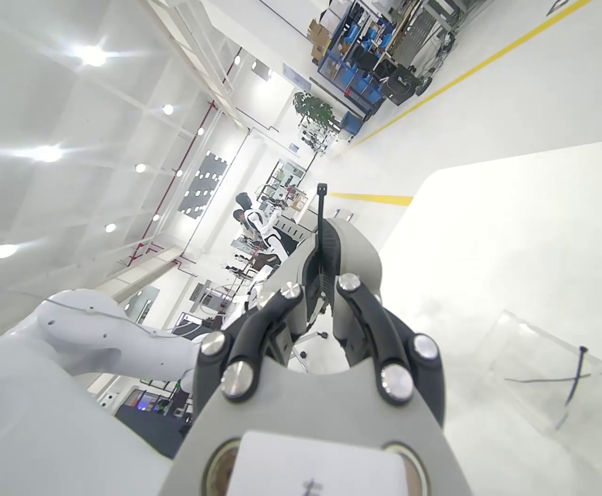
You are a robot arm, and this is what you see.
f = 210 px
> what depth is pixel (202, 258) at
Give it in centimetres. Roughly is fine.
689
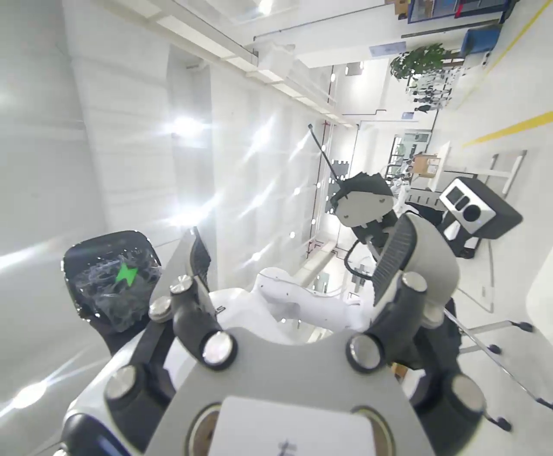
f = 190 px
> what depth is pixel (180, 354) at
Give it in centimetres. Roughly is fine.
27
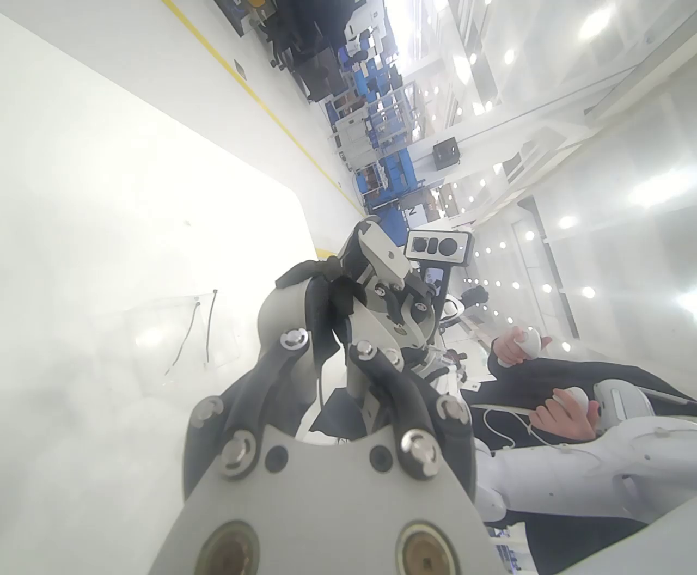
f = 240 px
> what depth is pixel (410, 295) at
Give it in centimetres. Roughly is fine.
21
